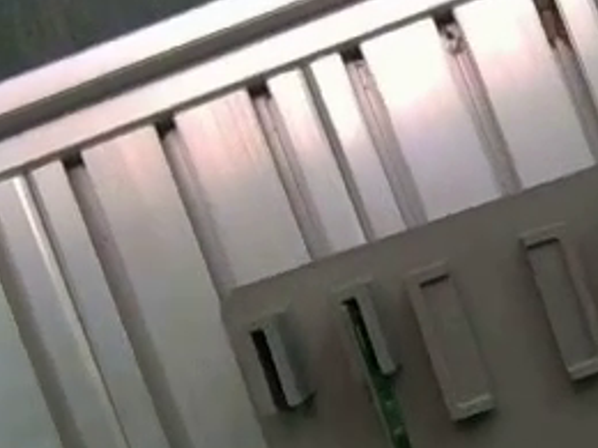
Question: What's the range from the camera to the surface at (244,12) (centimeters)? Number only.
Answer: 37.6

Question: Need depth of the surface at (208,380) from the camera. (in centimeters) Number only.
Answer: 36.8

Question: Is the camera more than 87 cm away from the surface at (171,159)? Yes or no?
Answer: No

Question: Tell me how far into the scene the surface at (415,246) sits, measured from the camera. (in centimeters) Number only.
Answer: 35.0

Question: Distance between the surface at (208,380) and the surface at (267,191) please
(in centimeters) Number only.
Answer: 7.8

